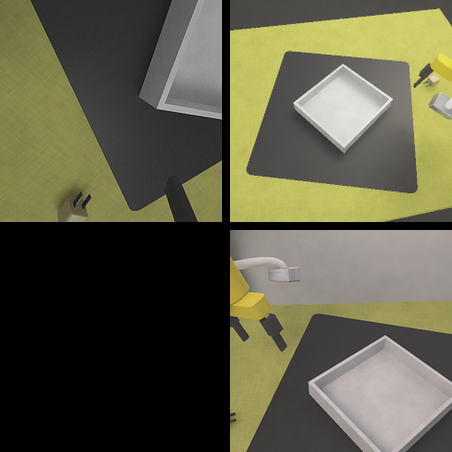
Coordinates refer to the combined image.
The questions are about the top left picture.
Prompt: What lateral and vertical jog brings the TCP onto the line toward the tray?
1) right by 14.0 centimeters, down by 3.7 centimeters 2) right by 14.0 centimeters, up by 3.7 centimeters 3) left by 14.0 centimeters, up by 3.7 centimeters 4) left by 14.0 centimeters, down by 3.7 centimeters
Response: 2

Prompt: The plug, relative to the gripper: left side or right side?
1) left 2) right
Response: 1

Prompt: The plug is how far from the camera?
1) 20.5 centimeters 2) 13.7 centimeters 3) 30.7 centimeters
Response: 1

